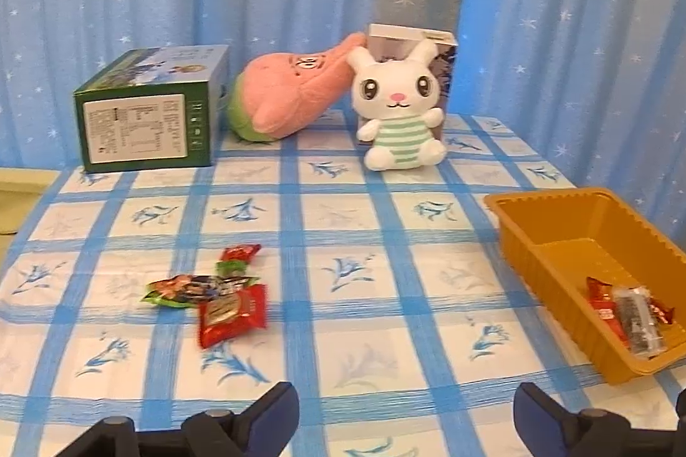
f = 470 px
To keep a napkin apart from the red snack packet at (x=224, y=318), which side of the photo, left or right, should it be placed on?
Right
If you stood in front of the camera, facing it, which way, right or left, would you turn your head to look straight at the green box at (x=151, y=106)?
Right
Would taping a card over the right half of the image leave the green box at (x=151, y=106) mostly uncovered?
Yes
